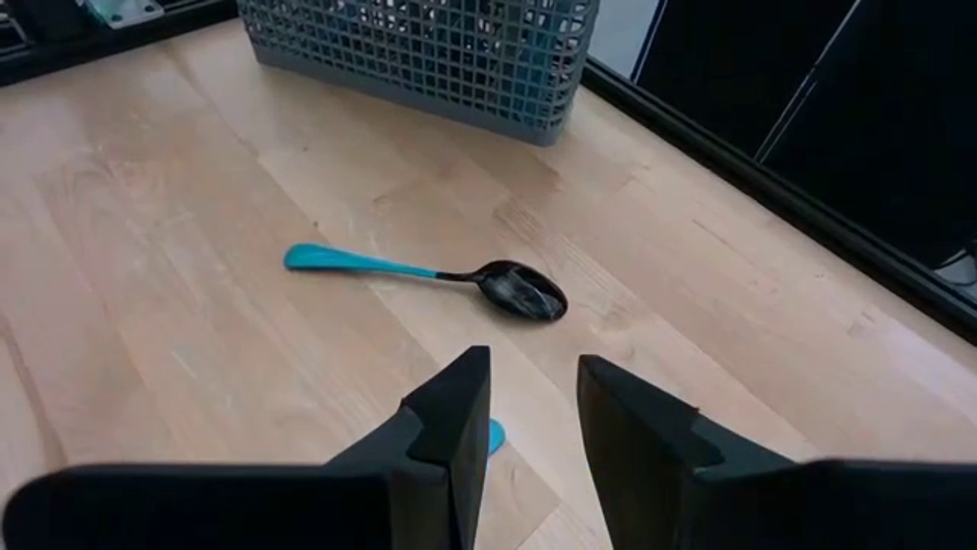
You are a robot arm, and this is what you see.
**Question:** Which direction in the image, down or up, should the light-blue handle near [307, 257] be moved toward the basket near [473, 60]?
**Answer:** up

**Question:** Is the light-blue handle near [307, 257] found to the left or right of the basket near [473, 60] in this wrist-cam image?
**Answer:** left

**Question:** Assess: does a 23 centimeters forward motion of the gripper leave the fingertips short of the basket near [473, 60]? Yes or no?
**Answer:** yes

